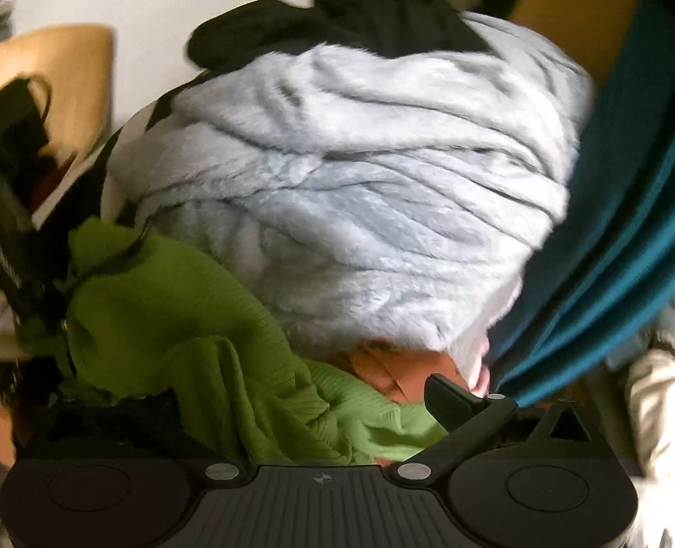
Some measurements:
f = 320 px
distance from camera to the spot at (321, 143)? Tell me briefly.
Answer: Estimated at 158 mm.
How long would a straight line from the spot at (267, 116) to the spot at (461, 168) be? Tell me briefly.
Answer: Around 108 mm, point to point.
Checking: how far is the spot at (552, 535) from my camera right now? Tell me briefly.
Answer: Looks like 31 mm.
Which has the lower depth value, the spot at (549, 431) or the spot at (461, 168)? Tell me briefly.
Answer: The spot at (549, 431) is nearer.
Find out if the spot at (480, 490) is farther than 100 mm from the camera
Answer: No.
